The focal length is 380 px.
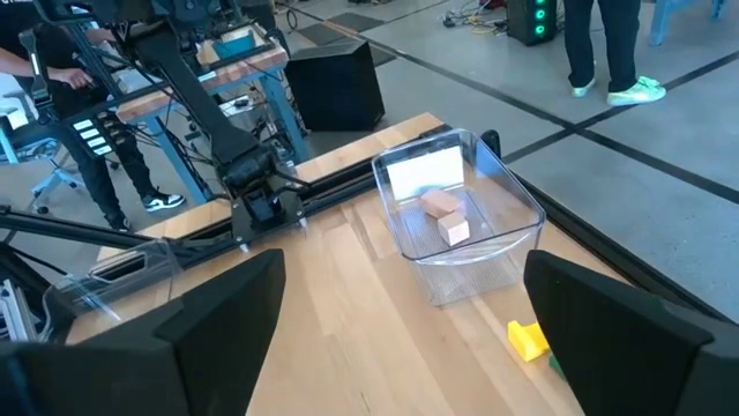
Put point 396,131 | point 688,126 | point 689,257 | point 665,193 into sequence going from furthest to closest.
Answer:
point 688,126 > point 665,193 > point 689,257 > point 396,131

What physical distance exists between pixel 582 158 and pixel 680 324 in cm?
210.6

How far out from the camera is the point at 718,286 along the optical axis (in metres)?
1.188

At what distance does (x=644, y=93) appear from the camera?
7.054ft

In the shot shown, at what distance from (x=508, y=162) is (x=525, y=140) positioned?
0.785ft

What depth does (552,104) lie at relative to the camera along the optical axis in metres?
2.388

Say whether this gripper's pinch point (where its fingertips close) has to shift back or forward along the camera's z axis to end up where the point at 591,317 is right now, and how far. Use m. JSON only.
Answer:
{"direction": "back", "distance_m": 0.031}

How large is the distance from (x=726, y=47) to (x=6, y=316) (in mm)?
3608

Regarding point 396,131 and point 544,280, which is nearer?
point 544,280

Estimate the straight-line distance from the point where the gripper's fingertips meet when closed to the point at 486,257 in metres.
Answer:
0.289

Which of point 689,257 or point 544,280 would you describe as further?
point 689,257

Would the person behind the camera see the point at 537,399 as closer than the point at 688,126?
Yes

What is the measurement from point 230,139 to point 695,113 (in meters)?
2.406

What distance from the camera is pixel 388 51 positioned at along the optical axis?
4022 millimetres

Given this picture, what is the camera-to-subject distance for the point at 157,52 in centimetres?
56.5

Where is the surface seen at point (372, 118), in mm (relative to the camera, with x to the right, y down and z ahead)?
(36, -628, 2669)

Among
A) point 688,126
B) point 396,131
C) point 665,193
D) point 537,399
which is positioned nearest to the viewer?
point 537,399

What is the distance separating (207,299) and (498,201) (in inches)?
21.02

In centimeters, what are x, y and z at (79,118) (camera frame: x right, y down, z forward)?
(-128.0, -38.8, 162.9)

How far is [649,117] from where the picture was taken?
2.009 m

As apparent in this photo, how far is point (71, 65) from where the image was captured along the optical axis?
1630mm

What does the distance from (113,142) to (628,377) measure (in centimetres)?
210.3

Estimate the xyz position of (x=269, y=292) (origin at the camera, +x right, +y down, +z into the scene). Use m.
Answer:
(-0.026, 0.023, 0.100)

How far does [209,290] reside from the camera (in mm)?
78

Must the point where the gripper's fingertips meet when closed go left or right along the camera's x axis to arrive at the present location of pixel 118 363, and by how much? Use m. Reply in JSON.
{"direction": "left", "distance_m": 0.044}

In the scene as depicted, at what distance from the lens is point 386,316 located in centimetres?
45.3

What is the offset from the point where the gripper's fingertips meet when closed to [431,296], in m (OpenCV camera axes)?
(0.069, 0.093, 0.350)
